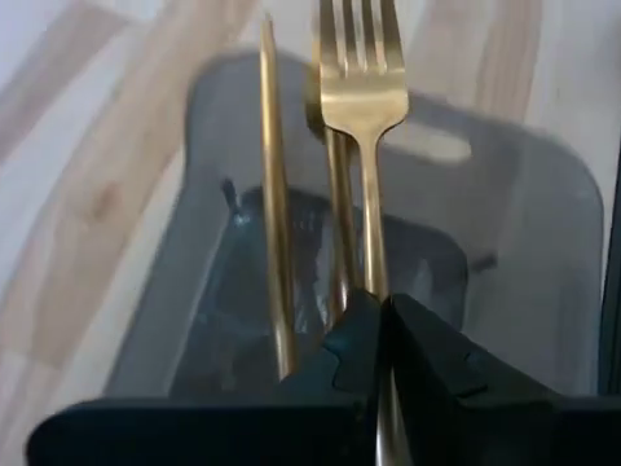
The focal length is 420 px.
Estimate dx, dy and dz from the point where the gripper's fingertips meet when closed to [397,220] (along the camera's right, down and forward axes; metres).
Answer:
(0.025, -0.026, 0.103)

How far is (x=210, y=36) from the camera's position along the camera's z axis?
0.230m

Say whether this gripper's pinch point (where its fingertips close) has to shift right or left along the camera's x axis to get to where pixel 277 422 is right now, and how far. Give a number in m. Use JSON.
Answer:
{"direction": "left", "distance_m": 0.022}

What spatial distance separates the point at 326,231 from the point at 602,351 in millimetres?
156

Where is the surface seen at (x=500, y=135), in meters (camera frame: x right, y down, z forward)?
(0.109, -0.056, 0.232)

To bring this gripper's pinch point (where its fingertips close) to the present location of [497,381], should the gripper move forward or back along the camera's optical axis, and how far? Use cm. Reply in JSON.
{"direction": "back", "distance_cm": 4.8}

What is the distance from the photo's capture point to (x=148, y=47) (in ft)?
0.736

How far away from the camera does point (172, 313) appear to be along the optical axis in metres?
0.188

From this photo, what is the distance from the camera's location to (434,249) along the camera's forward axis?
20.8 centimetres

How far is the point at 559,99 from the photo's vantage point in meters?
0.244

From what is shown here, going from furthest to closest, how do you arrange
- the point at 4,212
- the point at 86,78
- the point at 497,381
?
1. the point at 86,78
2. the point at 4,212
3. the point at 497,381

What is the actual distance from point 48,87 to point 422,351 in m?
0.222

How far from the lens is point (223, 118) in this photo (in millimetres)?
217

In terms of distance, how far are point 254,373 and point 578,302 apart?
0.169 meters

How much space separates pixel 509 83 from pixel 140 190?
215mm

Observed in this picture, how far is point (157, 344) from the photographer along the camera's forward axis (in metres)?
0.184

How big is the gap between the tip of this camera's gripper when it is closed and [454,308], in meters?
0.108

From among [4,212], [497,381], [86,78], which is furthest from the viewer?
[86,78]

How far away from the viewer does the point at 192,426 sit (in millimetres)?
35

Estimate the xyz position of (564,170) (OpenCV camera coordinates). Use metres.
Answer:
(0.147, -0.036, 0.230)

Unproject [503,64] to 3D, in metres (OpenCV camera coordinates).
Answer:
(0.118, -0.103, 0.247)

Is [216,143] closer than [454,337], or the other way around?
[454,337]

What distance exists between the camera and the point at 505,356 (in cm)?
19.7

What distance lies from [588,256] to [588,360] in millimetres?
55

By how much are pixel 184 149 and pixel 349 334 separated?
0.160 metres

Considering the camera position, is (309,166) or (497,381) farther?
(309,166)

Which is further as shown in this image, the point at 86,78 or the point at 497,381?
the point at 86,78
